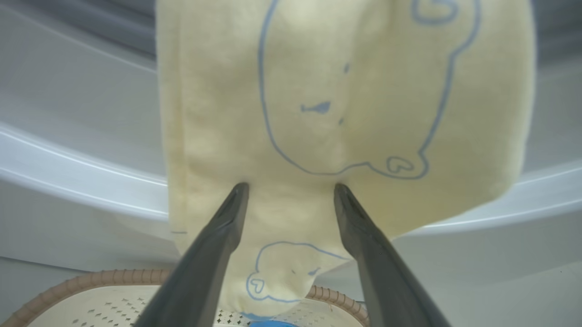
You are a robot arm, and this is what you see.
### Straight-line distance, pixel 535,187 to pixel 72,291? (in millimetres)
About 288 mm, straight-line.

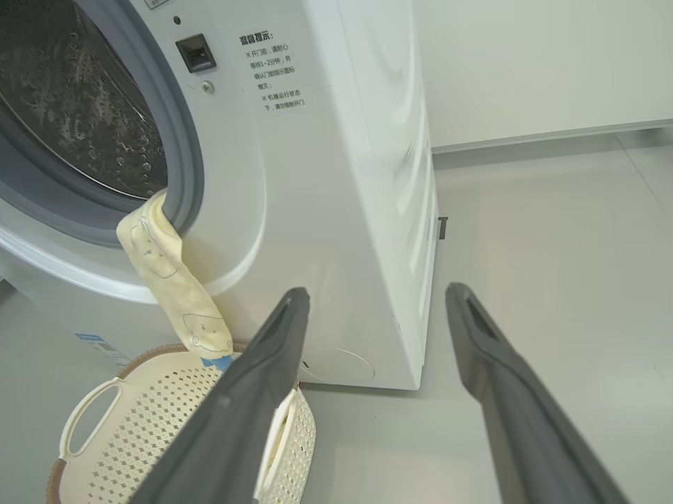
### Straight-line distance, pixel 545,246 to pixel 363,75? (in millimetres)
About 510 mm, straight-line.

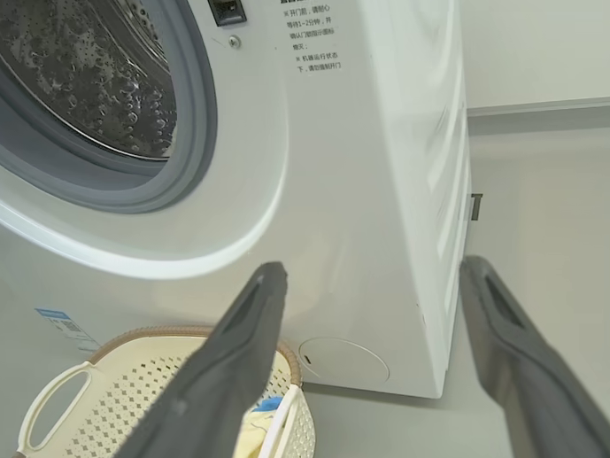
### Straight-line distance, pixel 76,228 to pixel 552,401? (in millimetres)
About 548 mm, straight-line.

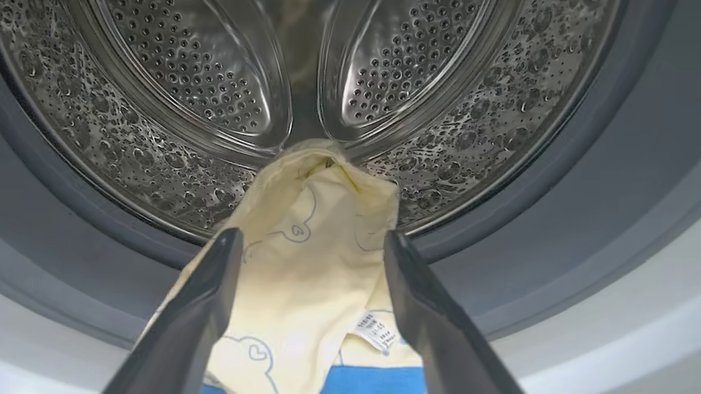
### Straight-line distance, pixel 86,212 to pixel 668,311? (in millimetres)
About 319 mm, straight-line.

